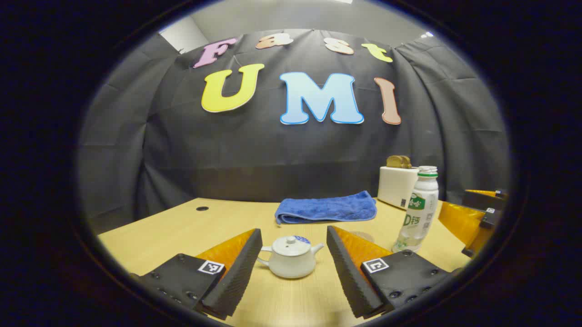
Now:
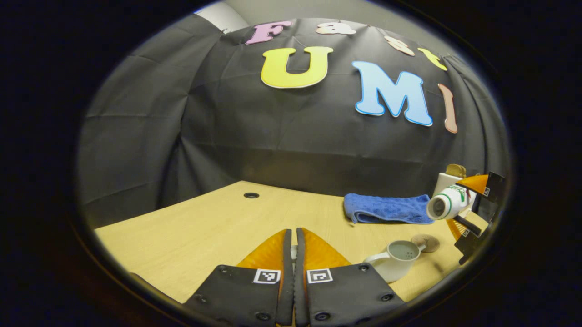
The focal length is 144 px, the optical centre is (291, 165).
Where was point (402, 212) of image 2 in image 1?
[331, 211]
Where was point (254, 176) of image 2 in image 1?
[207, 193]
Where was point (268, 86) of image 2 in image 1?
[207, 111]
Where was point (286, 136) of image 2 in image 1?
[224, 155]
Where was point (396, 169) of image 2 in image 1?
[329, 170]
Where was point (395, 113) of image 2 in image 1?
[320, 118]
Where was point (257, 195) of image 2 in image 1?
[207, 208]
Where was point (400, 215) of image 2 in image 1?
[328, 214]
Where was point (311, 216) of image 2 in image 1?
[245, 221]
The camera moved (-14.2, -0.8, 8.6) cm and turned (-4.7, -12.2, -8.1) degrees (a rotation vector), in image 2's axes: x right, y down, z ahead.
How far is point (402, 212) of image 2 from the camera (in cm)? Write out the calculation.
Match in image 1: (331, 211)
Lens distortion: too large to triangulate
Depth by eye ≈ 31.8 cm
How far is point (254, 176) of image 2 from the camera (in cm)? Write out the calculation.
Match in image 1: (207, 193)
Lens distortion: too large to triangulate
Depth by eye ≈ 68.3 cm
